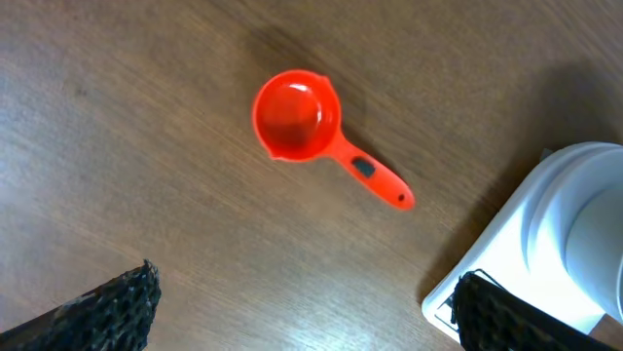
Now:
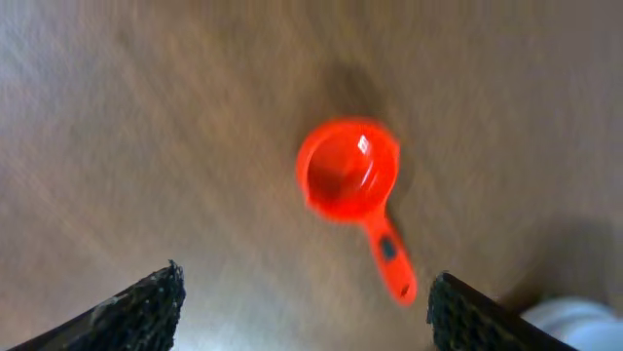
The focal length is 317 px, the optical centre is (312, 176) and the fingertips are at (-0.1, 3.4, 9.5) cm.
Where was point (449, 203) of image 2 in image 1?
[409, 106]
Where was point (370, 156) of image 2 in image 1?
[314, 97]
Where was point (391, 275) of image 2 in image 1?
[381, 188]
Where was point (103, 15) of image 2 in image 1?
[58, 79]
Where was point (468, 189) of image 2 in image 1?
[423, 86]
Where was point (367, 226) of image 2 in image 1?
[335, 154]
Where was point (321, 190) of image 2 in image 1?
[284, 143]
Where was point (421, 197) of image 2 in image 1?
[380, 111]
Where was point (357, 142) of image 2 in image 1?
[298, 90]
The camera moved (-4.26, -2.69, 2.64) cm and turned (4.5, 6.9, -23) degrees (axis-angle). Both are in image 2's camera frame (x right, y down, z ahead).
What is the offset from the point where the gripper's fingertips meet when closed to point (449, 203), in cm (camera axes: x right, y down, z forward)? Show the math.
In image 1: (409, 106)
Lens distortion: small
With the camera's turn undone = (409, 106) rotated by (-4.5, -6.9, 23) degrees = (383, 167)
Parallax in x = 383 - 449 = -66 px
Pixels from centre = 383 - 312 = 71 px
Depth = (focal length * move right - pixels from centre * move ahead) / parallax = (317 * (-4.26) - 71 * 2.64) / (-66) = (-1350.42 - 187.44) / (-66) = -1537.86 / (-66) = 23.3 cm
Right of the camera = (x - centre x) * depth / focal length = (449 - 312) * 23.3 / 317 = 10.1 cm
Down from the camera = (y - centre y) * depth / focal length = (203 - 176) * 23.3 / 317 = 2.0 cm
From the fingertips = (right, down, depth) - fingertips = (10.1, 2.0, 23.3) - (-0.1, 3.4, 9.5) = (10.2, -1.4, 13.8) cm
Would the fingertips close on that exact spot? no
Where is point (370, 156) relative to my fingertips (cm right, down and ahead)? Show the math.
In image 1: (314, 97)
Lens distortion: small
With the camera's turn undone = (314, 97) rotated by (-4.5, -6.9, 23) degrees = (302, 122)
Parallax in x = 302 - 370 = -68 px
Pixels from centre = 302 - 312 = -10 px
Depth = (focal length * move right - pixels from centre * move ahead) / parallax = (317 * (-4.26) - (-10) * 2.64) / (-68) = (-1350.42 - (-26.4)) / (-68) = -1324.02 / (-68) = 19.5 cm
Right of the camera = (x - centre x) * depth / focal length = (370 - 312) * 19.5 / 317 = 3.6 cm
Down from the camera = (y - centre y) * depth / focal length = (156 - 176) * 19.5 / 317 = -1.2 cm
From the fingertips = (right, down, depth) - fingertips = (3.6, -1.2, 19.5) - (-0.1, 3.4, 9.5) = (3.7, -4.6, 10.0) cm
Would the fingertips close on that exact spot? no
